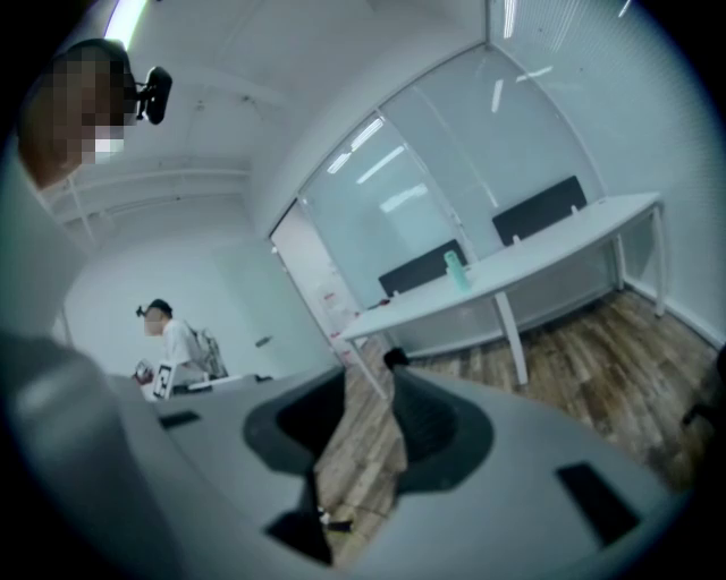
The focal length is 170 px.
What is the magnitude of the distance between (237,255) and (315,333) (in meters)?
1.555

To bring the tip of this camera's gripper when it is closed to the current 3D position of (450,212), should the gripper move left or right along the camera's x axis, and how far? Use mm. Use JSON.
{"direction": "right", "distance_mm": 668}

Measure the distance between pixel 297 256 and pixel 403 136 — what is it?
211.8cm

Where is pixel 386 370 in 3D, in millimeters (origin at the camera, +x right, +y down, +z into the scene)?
(224, 993, 1830)

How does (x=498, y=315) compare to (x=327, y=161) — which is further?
(x=327, y=161)

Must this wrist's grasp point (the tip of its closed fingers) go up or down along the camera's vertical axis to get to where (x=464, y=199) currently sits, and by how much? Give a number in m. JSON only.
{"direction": "up", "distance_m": 0.707}

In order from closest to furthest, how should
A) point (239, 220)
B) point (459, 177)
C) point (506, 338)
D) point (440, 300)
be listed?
point (440, 300) < point (459, 177) < point (506, 338) < point (239, 220)

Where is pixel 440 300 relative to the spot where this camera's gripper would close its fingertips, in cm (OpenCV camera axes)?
(43.5, 3.9, 83.1)

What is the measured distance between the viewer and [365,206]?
5.006 ft

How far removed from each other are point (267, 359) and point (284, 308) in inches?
27.85

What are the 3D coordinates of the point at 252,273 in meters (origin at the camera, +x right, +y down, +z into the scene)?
(-1.534, -0.153, 2.032)

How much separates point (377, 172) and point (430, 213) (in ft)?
1.998

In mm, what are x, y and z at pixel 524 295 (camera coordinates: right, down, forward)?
(1322, 85, 1124)

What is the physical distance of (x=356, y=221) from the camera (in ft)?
5.310

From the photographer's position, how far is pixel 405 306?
120.2 cm

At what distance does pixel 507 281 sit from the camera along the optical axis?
671mm

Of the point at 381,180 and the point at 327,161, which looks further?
the point at 327,161

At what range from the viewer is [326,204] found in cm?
172.7

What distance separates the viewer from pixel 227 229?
6.889ft

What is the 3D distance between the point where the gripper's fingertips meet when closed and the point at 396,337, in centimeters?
186.5

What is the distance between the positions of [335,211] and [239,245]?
1500 mm

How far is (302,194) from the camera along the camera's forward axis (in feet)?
6.003

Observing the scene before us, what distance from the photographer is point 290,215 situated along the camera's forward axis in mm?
2214

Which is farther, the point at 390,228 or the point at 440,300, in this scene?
the point at 390,228

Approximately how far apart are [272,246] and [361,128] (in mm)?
2011

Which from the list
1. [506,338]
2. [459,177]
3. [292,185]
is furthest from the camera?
[292,185]

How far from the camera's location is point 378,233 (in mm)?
1554
